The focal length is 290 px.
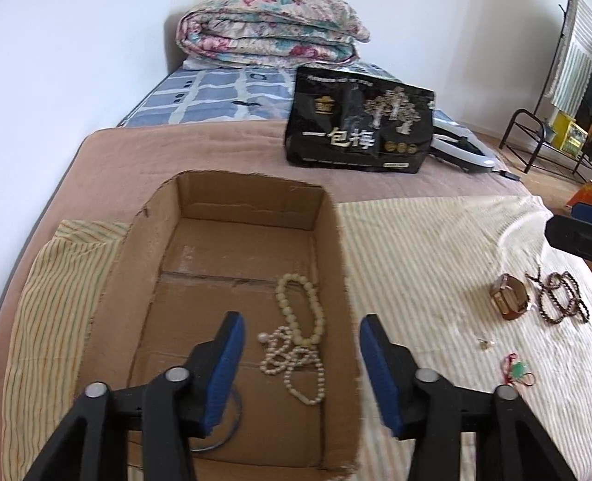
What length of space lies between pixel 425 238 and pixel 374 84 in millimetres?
237

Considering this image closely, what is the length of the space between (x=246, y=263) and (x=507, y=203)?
1.605 feet

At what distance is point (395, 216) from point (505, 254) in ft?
0.61

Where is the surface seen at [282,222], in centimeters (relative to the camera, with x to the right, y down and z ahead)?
(-1.5, -1.9, 31.3)

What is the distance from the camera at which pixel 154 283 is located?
0.24 m

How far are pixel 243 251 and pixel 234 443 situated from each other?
0.18 m

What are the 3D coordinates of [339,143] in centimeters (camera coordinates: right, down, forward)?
(6.4, -14.4, 40.3)

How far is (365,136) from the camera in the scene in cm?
40.5

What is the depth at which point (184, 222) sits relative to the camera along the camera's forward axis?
0.982 ft

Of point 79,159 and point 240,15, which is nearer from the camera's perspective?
point 79,159

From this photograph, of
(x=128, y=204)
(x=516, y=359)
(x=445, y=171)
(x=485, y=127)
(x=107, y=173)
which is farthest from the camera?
(x=485, y=127)

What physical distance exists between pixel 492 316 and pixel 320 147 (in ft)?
1.07

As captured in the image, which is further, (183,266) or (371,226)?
(371,226)

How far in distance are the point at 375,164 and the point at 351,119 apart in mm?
85

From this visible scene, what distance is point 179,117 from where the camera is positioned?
55.9cm

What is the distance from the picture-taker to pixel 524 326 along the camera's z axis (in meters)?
0.26

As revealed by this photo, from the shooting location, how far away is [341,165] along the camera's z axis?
0.43 metres

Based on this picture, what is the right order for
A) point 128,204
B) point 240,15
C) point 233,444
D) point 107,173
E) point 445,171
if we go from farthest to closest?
point 240,15
point 445,171
point 107,173
point 128,204
point 233,444

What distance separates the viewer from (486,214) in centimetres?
40.0

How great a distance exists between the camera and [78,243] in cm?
26.4

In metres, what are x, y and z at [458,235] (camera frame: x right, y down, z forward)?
(0.225, -0.008, 0.351)

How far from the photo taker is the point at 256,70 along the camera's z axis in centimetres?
92.6
